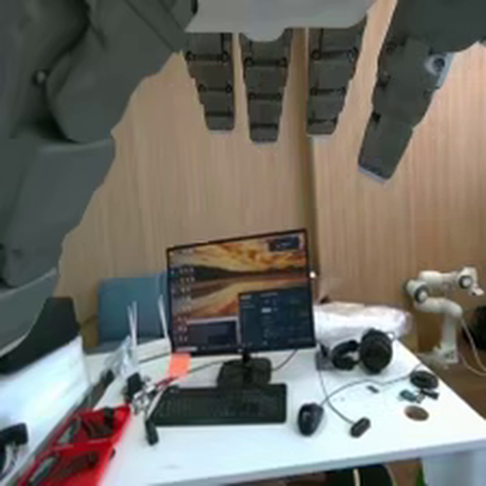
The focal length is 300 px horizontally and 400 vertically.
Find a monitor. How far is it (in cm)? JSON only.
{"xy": [250, 293], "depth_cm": 109.6}
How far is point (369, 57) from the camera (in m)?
2.468
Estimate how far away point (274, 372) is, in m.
1.115
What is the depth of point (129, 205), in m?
2.710
